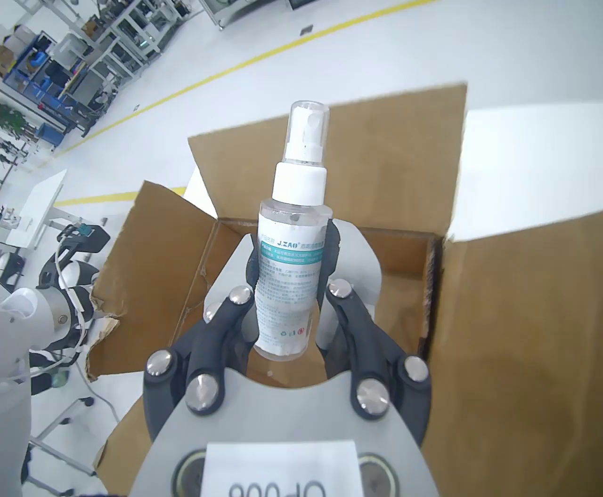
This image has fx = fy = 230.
The spray bottle at x=287, y=301 sits 0.122 m from the camera.
Of the spot at x=338, y=268 and the cardboard box at x=400, y=292, the more distant from the viewpoint is the cardboard box at x=400, y=292.
The spot at x=444, y=438 sits 0.140 m from the camera.
The estimated depth of the spot at x=510, y=32 from the camera is 1.022 m.
